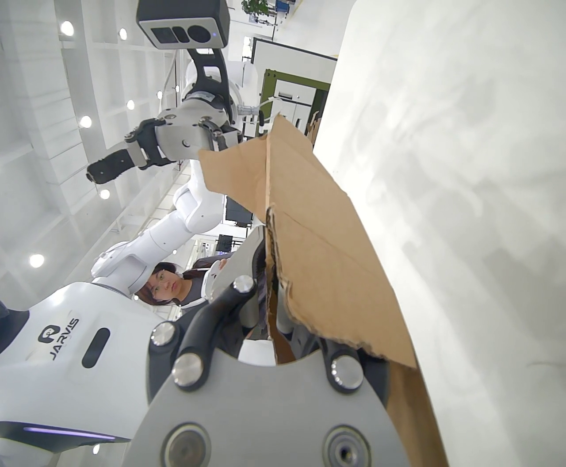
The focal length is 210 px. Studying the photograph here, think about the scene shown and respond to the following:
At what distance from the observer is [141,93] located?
17.701 ft

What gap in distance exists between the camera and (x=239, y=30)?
5.03 metres

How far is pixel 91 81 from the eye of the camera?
3.92 m

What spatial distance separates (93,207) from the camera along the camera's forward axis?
468.1 cm

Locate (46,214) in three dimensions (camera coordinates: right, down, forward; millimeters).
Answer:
(-4285, -127, 3665)

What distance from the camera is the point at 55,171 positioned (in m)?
3.68

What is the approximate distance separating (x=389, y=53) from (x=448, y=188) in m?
0.26

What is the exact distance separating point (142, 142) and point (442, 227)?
12.36 inches

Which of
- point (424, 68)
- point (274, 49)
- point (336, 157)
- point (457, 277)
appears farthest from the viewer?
point (274, 49)

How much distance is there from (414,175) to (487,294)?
153 millimetres

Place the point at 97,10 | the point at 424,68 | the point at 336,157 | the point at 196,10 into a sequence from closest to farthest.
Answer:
the point at 196,10
the point at 424,68
the point at 336,157
the point at 97,10

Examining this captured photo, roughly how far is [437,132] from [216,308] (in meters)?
0.29

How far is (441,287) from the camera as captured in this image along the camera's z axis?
204 mm

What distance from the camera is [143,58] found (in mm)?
5206

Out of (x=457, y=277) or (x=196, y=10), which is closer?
(x=196, y=10)

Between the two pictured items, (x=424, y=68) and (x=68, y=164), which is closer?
(x=424, y=68)

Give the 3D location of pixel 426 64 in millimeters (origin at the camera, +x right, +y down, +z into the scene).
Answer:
(190, -196, 243)

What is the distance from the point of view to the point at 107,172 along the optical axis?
0.592 ft

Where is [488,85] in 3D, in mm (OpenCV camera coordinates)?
(194, -123, 168)

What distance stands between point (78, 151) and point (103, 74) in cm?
173.9

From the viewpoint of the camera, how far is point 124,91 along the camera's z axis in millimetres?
4848

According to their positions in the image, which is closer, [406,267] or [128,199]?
[406,267]

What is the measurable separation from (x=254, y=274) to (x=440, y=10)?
36.7 cm
